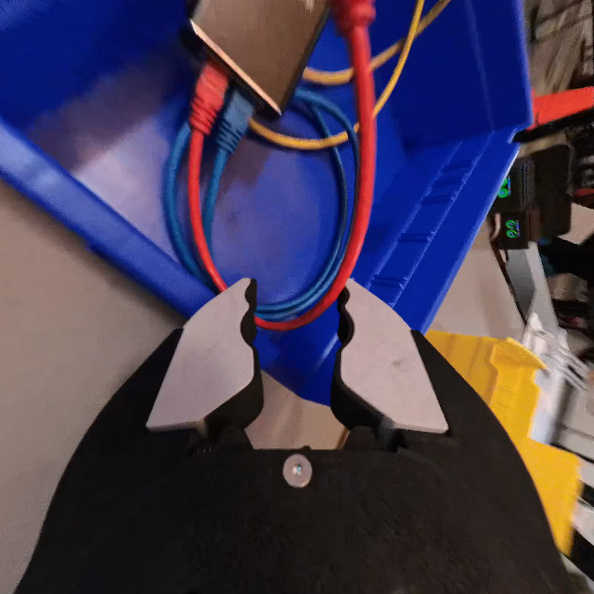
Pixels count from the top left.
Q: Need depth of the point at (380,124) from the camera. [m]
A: 0.250 meters.
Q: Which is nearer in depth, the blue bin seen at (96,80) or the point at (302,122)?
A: The blue bin seen at (96,80).
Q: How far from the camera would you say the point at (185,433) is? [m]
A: 0.060 meters.
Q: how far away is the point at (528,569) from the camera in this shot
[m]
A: 0.040 meters.
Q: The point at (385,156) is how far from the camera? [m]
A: 0.261 meters.
